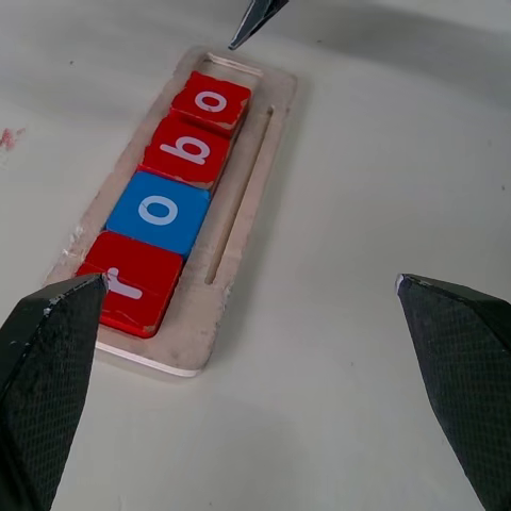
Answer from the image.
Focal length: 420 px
<question>How far should the jaws open to grab the small blue tile located at [160, 212]? Use centimetres. Tell me briefly.</question>
<answer>The small blue tile located at [160, 212]: about 3 cm.</answer>
<question>Of the two, the small blue tile located at [160, 212] and the wooden tray located at [178, 350], which one is farther back? Answer in a sentence.</question>
<answer>The small blue tile lies farther out.</answer>
